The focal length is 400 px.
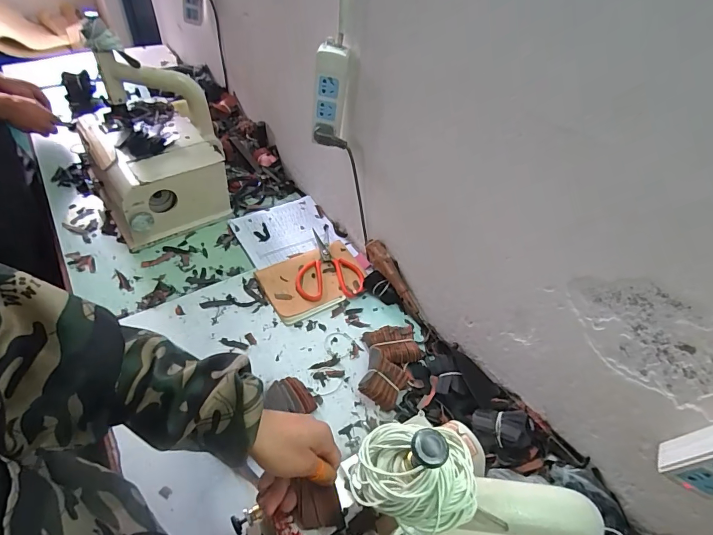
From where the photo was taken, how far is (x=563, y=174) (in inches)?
17.24

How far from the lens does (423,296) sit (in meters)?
0.740

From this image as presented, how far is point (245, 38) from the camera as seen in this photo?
995 mm

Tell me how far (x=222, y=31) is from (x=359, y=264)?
2.384 feet

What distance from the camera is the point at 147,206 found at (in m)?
0.780

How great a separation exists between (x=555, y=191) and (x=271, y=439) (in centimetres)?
38.6

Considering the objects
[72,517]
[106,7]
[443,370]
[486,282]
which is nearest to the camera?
[72,517]

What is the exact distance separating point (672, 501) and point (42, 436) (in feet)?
2.212

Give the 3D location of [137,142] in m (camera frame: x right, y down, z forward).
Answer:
(-0.455, -0.259, 0.799)

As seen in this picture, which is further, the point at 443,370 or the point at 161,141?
the point at 161,141

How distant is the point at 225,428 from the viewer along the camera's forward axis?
345 mm

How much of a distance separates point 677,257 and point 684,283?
2.5cm

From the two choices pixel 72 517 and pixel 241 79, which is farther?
pixel 241 79

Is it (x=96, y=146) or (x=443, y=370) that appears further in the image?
(x=96, y=146)

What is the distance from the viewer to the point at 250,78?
112.9 centimetres

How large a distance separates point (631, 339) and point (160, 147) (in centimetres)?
85.1

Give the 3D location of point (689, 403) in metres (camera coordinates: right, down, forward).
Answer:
(0.331, 0.136, 0.428)

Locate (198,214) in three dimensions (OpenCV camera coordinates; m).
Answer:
(-0.347, -0.116, 0.854)

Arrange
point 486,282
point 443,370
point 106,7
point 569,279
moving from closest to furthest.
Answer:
point 569,279 < point 486,282 < point 443,370 < point 106,7

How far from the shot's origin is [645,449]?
0.486 metres

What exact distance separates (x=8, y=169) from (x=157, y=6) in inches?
34.18

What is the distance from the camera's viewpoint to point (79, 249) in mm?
789

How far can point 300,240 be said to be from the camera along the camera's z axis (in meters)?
0.871
